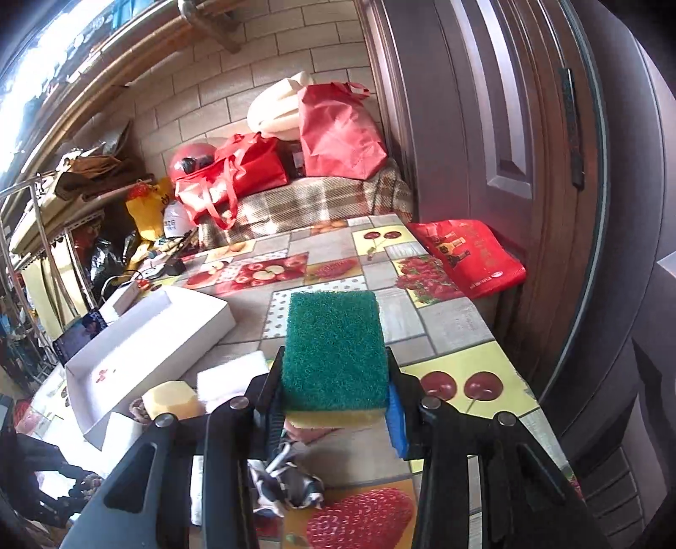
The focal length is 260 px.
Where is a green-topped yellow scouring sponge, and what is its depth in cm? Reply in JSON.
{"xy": [334, 368], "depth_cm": 9.6}
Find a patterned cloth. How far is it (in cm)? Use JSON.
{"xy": [303, 202], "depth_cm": 79.1}
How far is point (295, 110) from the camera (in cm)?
71.2
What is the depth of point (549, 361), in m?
0.282
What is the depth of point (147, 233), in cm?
92.8
